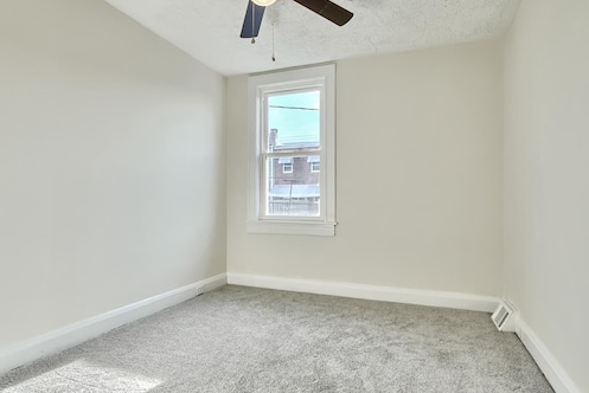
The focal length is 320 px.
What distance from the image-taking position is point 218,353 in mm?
1986

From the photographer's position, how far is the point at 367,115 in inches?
126

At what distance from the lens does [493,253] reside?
276cm

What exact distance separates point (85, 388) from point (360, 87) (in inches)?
123

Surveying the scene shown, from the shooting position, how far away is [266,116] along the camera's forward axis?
370 cm

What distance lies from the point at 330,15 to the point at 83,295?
246cm

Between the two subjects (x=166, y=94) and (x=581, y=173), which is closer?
(x=581, y=173)

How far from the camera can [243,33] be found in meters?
2.21

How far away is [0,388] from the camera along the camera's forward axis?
62.3 inches

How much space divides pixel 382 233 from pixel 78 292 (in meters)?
2.53

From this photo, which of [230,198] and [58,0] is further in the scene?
[230,198]

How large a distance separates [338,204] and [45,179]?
2.39 m

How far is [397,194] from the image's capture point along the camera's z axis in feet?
10.1

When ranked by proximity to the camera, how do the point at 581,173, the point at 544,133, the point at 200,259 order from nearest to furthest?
the point at 581,173 < the point at 544,133 < the point at 200,259

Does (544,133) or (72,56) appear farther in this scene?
(72,56)

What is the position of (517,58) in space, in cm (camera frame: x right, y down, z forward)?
(163, -100, 235)

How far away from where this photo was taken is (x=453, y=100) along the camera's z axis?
2.90m

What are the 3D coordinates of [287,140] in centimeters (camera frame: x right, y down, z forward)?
(-8, -63, 360)

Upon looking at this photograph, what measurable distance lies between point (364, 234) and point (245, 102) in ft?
6.55

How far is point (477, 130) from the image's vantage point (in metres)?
2.82

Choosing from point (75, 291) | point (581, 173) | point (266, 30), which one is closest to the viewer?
point (581, 173)

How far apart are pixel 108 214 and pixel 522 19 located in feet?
10.7

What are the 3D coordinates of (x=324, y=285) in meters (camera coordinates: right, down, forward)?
(0.31, 0.93, 3.29)
